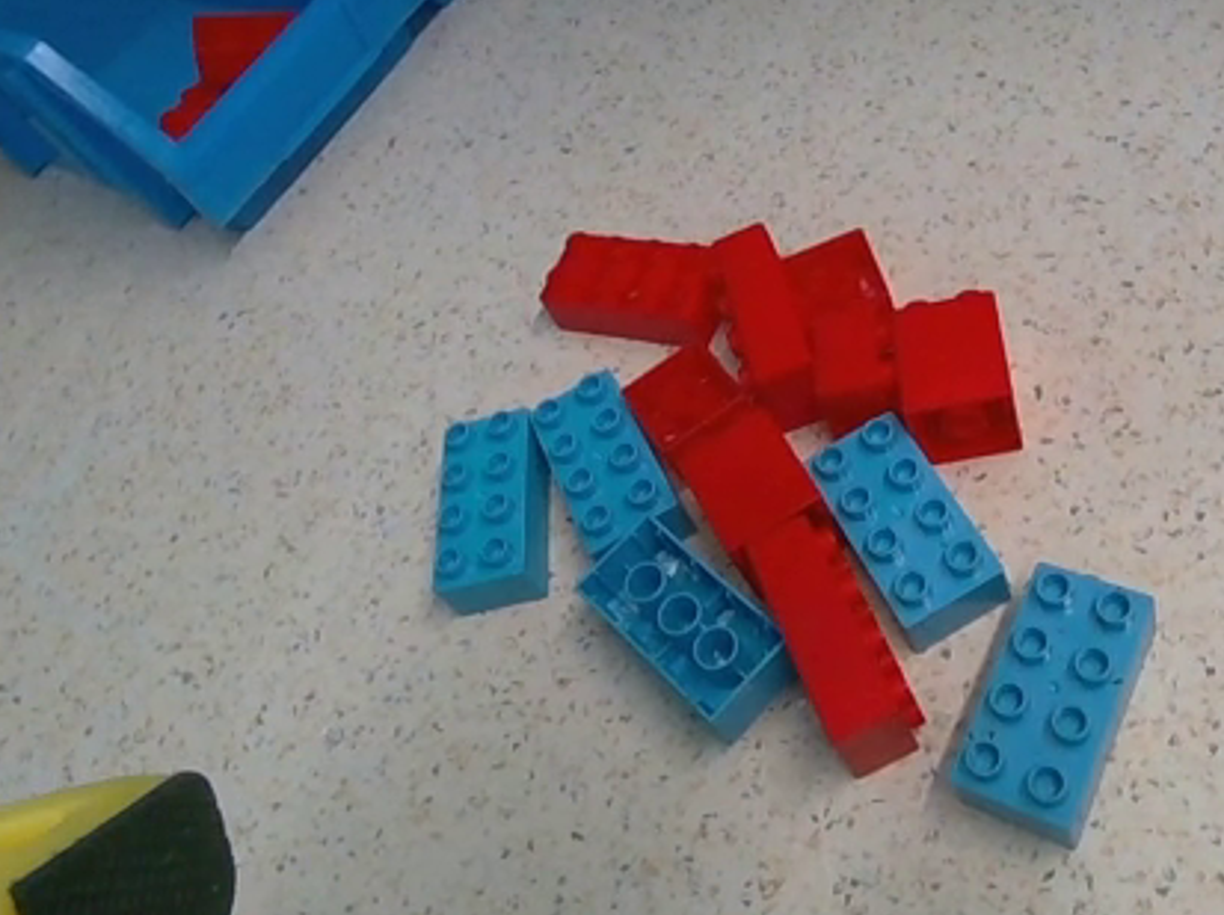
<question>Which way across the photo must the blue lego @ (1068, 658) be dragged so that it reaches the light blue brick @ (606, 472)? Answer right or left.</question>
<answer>left</answer>
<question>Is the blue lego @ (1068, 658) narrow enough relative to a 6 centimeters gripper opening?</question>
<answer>Yes.</answer>
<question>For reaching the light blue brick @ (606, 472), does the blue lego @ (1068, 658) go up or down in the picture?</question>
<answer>up</answer>
